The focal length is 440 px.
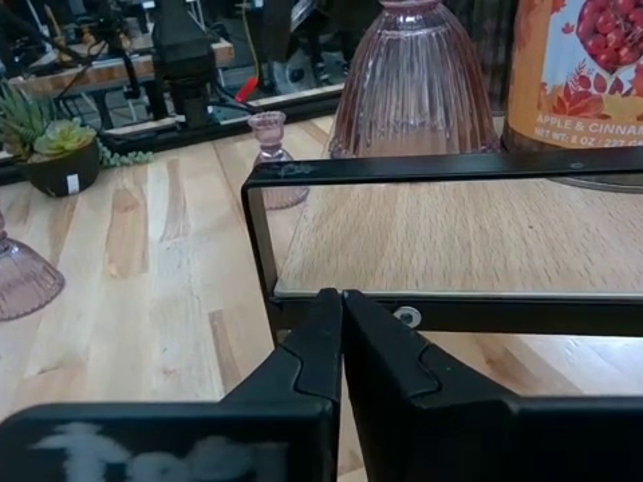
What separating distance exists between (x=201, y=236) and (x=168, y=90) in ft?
1.07

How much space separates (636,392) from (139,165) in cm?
62.3

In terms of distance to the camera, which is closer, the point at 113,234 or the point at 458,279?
the point at 458,279

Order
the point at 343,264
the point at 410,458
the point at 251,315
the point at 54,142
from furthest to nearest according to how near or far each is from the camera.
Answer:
the point at 54,142, the point at 251,315, the point at 343,264, the point at 410,458

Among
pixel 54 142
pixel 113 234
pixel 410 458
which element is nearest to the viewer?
pixel 410 458

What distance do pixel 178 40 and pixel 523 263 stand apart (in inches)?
23.85

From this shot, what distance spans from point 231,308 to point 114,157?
416mm

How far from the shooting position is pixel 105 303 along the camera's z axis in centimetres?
35.7

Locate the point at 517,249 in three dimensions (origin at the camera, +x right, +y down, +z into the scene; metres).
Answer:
(0.050, 0.002, 0.113)

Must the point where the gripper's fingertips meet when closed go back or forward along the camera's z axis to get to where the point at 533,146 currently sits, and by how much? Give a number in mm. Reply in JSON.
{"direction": "forward", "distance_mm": 46}

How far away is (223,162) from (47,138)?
22.2 centimetres

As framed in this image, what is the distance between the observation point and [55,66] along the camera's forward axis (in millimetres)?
1587

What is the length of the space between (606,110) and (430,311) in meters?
0.08

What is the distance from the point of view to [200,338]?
31.3 centimetres

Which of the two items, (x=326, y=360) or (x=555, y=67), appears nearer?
(x=326, y=360)

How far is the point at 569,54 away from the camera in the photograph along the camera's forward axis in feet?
0.44

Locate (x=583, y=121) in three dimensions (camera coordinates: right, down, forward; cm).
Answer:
(8.2, -3.7, 13.7)

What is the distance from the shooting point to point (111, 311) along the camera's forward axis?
347 mm

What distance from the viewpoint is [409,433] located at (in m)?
0.06

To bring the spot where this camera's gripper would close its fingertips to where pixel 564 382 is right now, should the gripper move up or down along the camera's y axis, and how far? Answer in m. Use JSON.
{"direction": "down", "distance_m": 0.063}

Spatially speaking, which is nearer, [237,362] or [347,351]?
[347,351]

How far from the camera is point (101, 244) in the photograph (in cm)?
44.4

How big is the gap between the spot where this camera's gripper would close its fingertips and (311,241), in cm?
2.4

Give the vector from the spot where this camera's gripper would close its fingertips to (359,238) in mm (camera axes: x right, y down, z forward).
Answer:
(4, -19, 11)

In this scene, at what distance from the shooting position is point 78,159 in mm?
536

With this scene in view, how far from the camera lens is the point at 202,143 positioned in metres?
0.69

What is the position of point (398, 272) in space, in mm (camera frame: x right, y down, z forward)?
(20, 8, 114)
